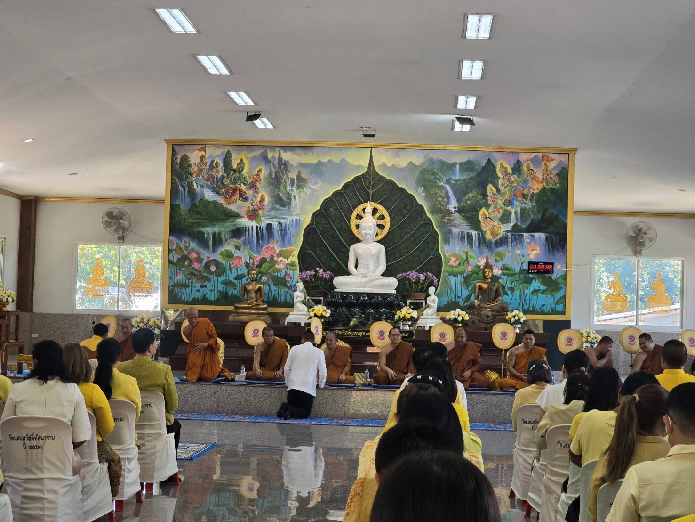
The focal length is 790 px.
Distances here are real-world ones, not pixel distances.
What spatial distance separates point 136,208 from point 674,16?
13813 millimetres

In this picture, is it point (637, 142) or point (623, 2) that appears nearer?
point (623, 2)

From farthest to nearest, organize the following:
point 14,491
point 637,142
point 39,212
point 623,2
point 39,212, point 637,142, point 623,2, point 14,491

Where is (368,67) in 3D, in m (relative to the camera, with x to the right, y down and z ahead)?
(0.23, -2.14, 8.76)

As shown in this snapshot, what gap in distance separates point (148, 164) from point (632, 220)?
11.0 m

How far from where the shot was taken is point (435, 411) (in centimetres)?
219

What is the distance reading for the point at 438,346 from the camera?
4.47 meters

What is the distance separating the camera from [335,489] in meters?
5.51

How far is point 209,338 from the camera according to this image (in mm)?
9875

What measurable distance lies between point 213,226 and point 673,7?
780cm

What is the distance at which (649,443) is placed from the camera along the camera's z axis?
2785 mm

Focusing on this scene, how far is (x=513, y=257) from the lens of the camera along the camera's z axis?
12453 mm

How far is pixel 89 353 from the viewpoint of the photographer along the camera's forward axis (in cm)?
896

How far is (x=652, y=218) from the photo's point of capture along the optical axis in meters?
18.4

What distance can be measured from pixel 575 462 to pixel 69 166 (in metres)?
12.3

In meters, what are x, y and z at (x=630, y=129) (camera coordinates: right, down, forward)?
(3.89, -1.80, 10.91)

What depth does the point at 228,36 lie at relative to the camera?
25.9ft

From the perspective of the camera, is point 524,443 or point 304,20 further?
point 304,20

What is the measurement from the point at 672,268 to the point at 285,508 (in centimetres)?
1556

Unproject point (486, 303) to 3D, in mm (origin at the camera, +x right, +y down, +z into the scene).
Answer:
(2097, 634, 11953)

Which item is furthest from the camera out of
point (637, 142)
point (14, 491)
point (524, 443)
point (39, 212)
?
point (39, 212)

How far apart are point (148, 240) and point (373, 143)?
7.66 metres

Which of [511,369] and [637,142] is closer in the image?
[511,369]
